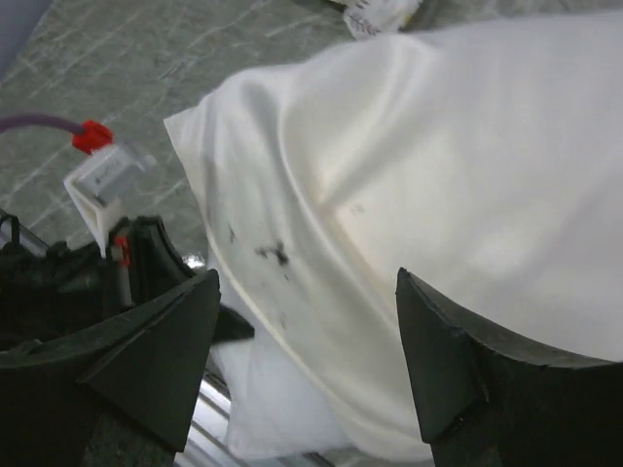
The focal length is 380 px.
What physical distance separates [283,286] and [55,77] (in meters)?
0.483

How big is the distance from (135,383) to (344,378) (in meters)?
0.182

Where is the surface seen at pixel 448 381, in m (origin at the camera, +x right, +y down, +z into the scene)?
(0.029, 0.034, 0.087)

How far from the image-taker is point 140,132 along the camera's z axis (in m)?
0.475

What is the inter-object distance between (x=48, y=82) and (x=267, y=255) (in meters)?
0.469

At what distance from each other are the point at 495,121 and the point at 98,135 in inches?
10.24

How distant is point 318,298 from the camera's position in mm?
243

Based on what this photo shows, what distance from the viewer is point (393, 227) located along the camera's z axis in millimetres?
234

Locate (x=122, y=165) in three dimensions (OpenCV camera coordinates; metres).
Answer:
(-0.123, -0.041, 0.238)

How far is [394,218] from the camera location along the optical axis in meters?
0.234

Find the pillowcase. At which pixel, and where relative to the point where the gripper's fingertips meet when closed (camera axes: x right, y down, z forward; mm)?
(438, 165), offset (78, -58, 83)

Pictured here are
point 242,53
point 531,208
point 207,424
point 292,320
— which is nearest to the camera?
point 531,208

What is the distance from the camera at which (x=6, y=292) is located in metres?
0.242

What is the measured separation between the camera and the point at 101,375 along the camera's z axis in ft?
0.230

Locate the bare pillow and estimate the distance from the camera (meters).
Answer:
(263, 413), 0.291 meters

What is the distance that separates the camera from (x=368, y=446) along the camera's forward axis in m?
0.250

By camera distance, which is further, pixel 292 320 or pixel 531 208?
pixel 292 320

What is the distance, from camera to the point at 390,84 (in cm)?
23.5

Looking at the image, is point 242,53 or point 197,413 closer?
point 197,413
